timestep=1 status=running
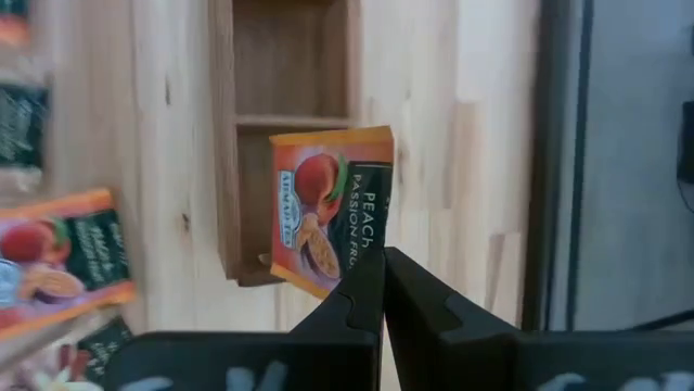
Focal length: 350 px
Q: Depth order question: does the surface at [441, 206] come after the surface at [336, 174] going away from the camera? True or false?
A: True
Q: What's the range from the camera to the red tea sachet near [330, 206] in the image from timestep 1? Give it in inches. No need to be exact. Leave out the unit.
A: 5
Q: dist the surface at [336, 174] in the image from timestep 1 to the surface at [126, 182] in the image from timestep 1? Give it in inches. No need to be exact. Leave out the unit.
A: 6
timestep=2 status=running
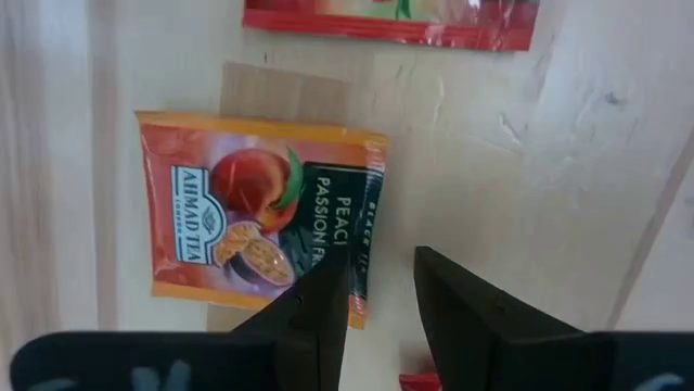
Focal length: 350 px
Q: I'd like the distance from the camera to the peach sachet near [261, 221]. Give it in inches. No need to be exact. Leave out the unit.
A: 4
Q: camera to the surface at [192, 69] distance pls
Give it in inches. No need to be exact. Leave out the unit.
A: 4
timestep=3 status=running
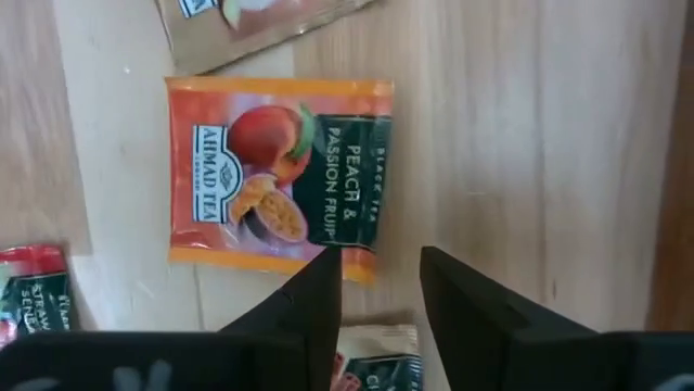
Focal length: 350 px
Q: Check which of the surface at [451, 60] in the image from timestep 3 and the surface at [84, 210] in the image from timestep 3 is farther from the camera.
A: surface at [84, 210] in the image from timestep 3
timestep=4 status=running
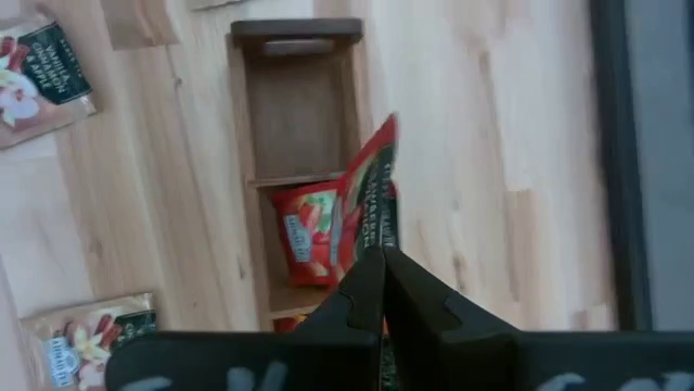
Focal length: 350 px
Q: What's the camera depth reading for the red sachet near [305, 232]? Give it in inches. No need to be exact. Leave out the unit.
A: 9
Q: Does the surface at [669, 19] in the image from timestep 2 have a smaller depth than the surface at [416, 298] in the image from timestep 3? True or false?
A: True
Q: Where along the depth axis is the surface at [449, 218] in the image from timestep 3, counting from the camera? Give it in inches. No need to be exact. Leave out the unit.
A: 5
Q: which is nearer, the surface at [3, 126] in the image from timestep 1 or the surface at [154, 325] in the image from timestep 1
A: surface at [3, 126] in the image from timestep 1
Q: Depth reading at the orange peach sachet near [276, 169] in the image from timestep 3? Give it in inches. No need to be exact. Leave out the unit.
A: 5
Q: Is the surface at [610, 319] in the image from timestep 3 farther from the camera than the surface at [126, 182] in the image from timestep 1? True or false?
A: False
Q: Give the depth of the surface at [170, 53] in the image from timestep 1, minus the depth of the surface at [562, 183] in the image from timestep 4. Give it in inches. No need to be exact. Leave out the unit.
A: -4
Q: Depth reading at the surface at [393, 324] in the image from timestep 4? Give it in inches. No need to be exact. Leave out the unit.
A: 3
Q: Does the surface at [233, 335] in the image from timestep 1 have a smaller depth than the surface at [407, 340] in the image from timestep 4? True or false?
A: True
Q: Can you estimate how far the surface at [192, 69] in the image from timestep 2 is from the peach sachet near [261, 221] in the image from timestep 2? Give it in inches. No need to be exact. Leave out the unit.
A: 2
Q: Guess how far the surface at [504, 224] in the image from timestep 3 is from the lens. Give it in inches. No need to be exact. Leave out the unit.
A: 4
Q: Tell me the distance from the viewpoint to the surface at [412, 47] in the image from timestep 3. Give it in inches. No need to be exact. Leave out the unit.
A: 4
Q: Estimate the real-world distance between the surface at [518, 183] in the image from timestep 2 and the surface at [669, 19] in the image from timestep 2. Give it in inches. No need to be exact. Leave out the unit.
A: 2
